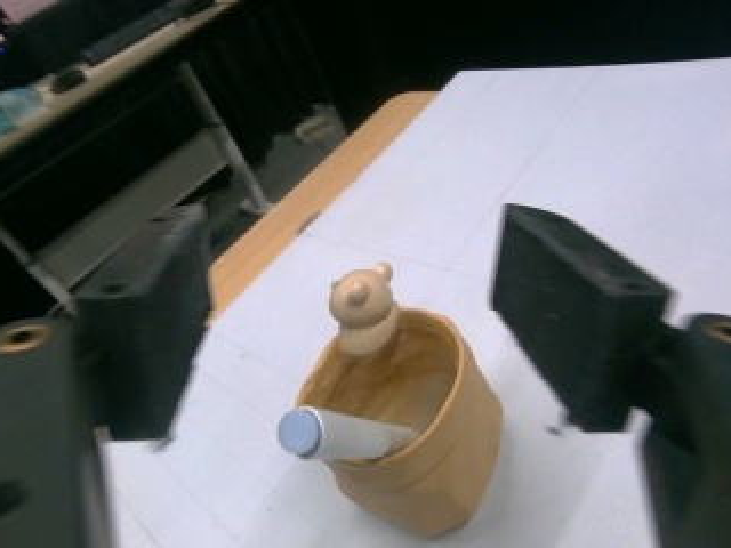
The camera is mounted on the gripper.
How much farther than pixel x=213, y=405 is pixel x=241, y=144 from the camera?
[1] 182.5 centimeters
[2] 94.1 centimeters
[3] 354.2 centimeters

[1]

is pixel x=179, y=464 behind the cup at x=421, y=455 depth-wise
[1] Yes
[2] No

[1]

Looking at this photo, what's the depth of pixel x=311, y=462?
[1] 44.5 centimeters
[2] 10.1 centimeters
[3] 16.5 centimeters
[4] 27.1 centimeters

[4]

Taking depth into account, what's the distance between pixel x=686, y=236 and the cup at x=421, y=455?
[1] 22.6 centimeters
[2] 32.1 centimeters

[1]

